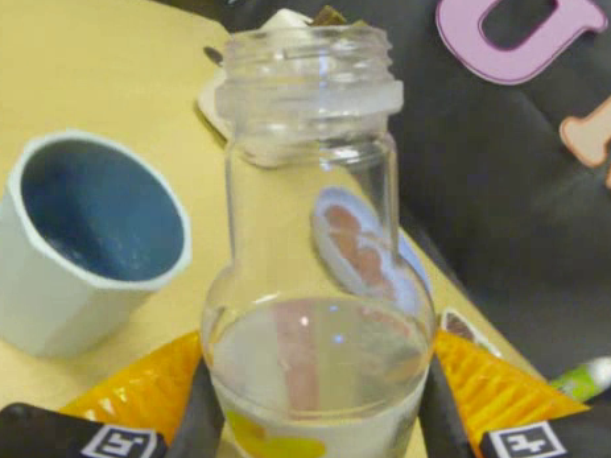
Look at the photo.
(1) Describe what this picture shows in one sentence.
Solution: A clear, open bottle stands between two orange gripper fingers, with a pale cup with a dark blue inside to its left on a yellow surface, and pink and orange letter shapes on a black area to the right.
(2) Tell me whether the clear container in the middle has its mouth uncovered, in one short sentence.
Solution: Yes, its threaded mouth has no cap on it.
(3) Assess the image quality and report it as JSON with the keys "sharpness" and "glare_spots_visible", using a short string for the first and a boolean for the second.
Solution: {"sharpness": "slightly soft", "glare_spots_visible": true}
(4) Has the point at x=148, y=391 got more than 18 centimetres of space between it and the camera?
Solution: no
